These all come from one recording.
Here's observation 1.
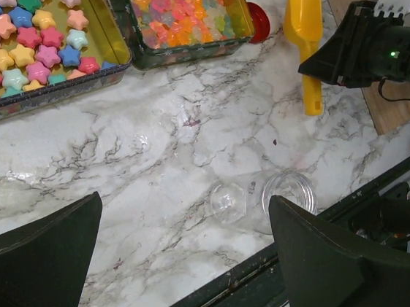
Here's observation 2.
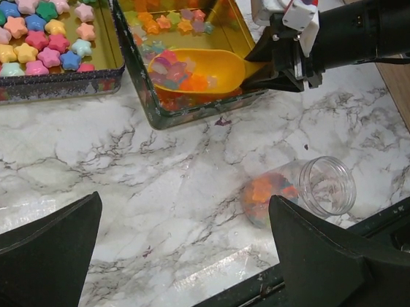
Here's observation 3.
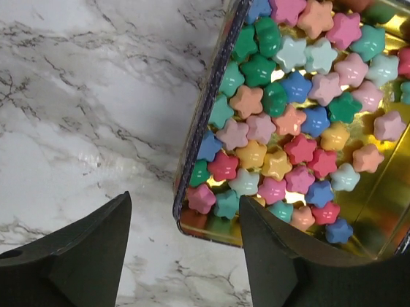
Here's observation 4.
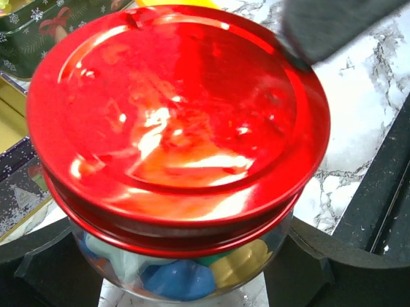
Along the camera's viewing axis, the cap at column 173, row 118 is 5.7 cm out.
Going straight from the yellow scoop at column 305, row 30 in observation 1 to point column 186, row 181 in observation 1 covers 29.2 cm.
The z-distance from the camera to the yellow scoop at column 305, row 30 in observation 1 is 44.4 cm.
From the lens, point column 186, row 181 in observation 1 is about 37.9 cm away.
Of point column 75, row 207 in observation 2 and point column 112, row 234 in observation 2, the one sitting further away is point column 112, row 234 in observation 2.
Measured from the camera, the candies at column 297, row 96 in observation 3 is 20.6 cm away.
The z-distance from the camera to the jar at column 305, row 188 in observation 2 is 28.1 cm.
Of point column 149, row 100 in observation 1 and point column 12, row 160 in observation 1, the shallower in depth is point column 12, row 160 in observation 1.
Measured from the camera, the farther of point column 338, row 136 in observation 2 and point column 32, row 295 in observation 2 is point column 338, row 136 in observation 2.
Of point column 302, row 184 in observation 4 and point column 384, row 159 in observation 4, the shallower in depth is point column 302, row 184 in observation 4.
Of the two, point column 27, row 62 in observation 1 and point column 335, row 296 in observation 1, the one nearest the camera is point column 335, row 296 in observation 1.
